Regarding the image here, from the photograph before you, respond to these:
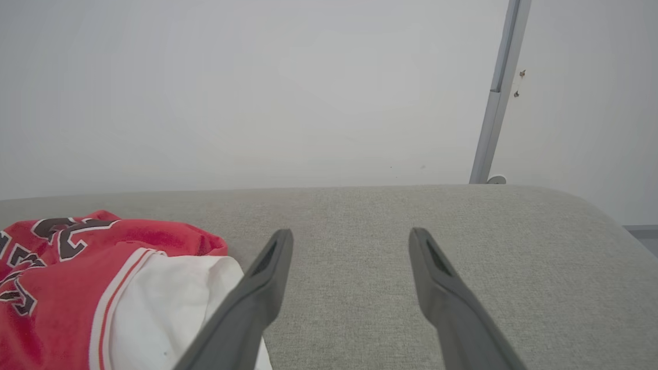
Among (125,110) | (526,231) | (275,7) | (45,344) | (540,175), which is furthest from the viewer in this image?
(540,175)

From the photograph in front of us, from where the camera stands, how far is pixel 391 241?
1.045 feet

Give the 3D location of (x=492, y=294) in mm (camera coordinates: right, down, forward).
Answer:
(149, 100, 252)

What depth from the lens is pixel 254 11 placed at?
0.458 m

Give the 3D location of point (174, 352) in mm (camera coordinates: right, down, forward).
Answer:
(-102, 111, 191)

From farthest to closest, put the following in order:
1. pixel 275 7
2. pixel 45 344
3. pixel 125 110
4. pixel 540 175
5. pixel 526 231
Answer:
1. pixel 540 175
2. pixel 125 110
3. pixel 275 7
4. pixel 526 231
5. pixel 45 344

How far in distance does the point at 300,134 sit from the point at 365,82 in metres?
0.154

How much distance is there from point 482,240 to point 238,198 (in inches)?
12.62

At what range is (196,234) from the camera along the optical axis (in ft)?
0.895

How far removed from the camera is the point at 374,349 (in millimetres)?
218

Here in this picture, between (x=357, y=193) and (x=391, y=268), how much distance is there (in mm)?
148

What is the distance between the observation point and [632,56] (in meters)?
0.520

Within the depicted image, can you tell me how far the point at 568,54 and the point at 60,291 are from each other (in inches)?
31.65

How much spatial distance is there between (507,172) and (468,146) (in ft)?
0.559

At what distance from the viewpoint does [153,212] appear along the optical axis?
40.5 centimetres

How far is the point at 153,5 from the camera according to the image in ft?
1.487

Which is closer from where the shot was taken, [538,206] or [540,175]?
[538,206]

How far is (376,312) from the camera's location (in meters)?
0.243

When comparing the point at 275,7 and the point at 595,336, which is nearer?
the point at 595,336

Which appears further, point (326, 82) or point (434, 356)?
point (326, 82)

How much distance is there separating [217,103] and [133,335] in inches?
16.74

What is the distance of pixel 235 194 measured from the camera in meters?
0.432

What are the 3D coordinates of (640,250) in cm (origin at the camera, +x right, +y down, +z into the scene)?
(35.7, 7.5, 29.8)
